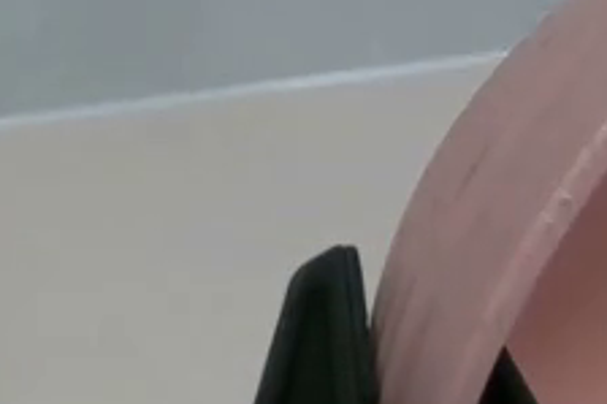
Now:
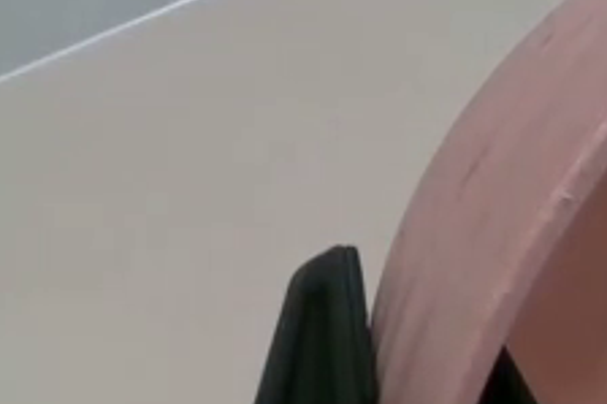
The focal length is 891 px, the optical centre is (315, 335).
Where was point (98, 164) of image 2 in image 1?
[273, 242]
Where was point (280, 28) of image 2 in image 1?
hidden
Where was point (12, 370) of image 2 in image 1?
out of view
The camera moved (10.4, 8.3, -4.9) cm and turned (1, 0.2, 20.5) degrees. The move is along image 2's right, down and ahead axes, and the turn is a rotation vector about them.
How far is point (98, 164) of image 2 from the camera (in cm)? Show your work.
In image 1: (273, 242)
Lens distortion: small
With the camera's turn undone = (273, 242) rotated by (-1, -0.2, -20.5) degrees = (243, 278)
Shift in x = 243 - 98 = 145 px
Pixels from centre = 243 - 315 = -72 px
Depth = (focal length · move right - pixels from centre · move ahead) / shift = (891 · 10.4 - (-72) · (-4.9)) / 145 = (9266.4 - 352.8) / 145 = 8913.6 / 145 = 61.5 cm
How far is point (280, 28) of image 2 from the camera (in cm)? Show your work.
In image 1: hidden, so can't triangulate
Depth ≈ 74.5 cm
